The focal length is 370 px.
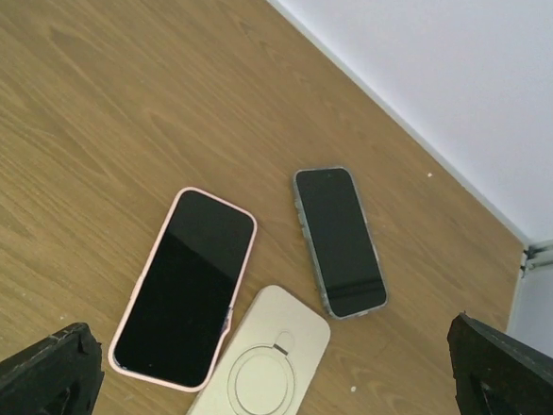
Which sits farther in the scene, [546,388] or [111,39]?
[111,39]

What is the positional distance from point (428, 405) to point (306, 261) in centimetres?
18.7

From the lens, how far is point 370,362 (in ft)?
1.127

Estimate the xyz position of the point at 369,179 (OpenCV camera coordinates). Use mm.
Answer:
(105, -32, 421)

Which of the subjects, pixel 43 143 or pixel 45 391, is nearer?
pixel 45 391

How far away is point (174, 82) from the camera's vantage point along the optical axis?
0.354 metres

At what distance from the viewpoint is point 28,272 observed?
9.91 inches

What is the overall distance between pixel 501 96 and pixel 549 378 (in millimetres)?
448

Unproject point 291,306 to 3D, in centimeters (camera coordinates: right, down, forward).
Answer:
(1.3, 8.5, 31.6)

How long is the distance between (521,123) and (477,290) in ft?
0.667

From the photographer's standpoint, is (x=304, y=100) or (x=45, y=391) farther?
(x=304, y=100)

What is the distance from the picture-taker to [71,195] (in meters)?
0.281

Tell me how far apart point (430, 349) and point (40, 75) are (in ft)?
1.455

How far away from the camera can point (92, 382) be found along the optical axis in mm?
88

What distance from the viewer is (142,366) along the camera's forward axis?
252mm

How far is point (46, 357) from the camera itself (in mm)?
71

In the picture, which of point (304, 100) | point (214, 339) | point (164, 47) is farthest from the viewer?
point (304, 100)

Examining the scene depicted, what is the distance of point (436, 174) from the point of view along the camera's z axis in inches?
18.74

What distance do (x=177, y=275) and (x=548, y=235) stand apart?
1.714 feet

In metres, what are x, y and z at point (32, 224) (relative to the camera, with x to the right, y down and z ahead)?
(-0.176, 0.012, 0.262)

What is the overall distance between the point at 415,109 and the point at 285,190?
0.791ft

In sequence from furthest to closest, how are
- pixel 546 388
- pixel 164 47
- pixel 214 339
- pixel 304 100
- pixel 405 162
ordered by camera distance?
pixel 405 162, pixel 304 100, pixel 164 47, pixel 214 339, pixel 546 388

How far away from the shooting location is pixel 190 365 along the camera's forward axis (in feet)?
0.868
